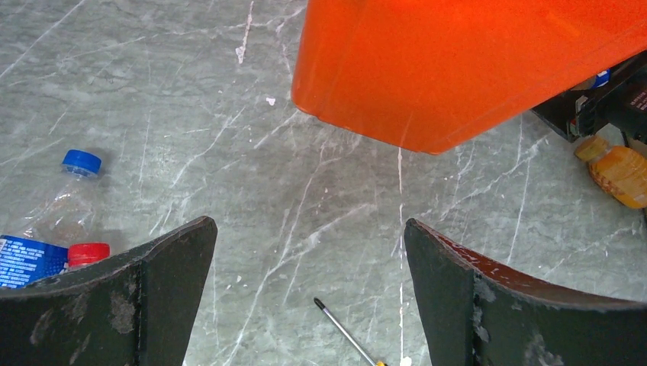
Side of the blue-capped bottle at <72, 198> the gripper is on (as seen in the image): right
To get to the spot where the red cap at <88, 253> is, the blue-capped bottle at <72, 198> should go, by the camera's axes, 45 mm right, 47 mm down and 41 mm back.
